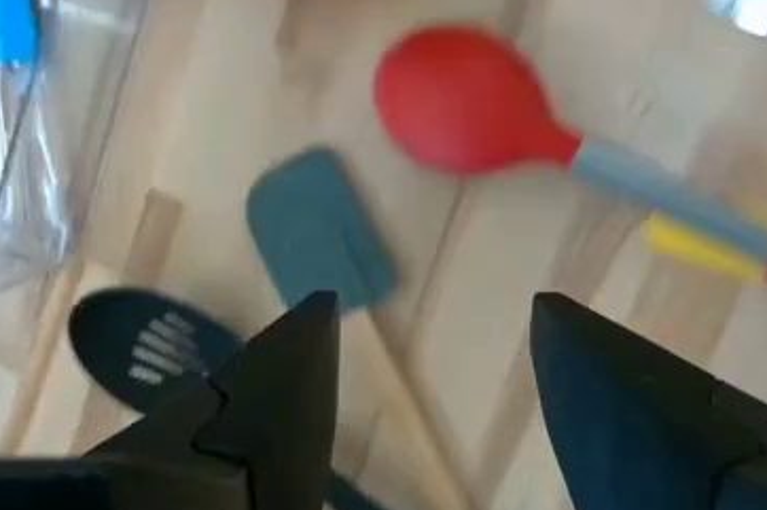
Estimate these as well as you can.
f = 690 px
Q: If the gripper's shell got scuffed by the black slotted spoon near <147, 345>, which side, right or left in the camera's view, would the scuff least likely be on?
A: right
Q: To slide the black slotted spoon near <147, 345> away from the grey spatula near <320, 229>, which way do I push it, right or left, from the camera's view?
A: left
